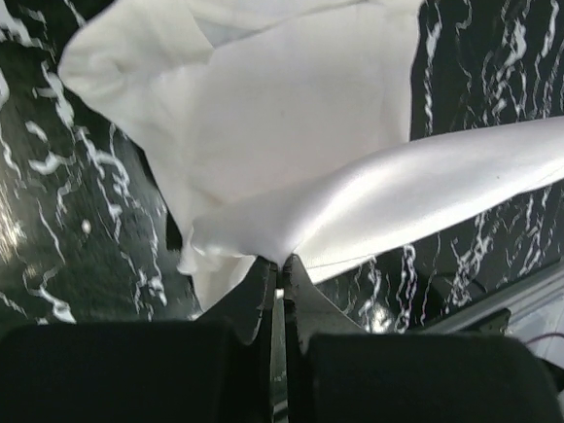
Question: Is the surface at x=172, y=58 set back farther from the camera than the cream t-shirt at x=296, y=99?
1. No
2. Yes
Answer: 1. No

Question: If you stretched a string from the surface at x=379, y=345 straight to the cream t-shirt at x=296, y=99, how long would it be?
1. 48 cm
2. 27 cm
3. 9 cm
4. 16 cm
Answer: 2. 27 cm

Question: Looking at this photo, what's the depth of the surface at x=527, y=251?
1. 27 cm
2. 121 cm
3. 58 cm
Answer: 3. 58 cm

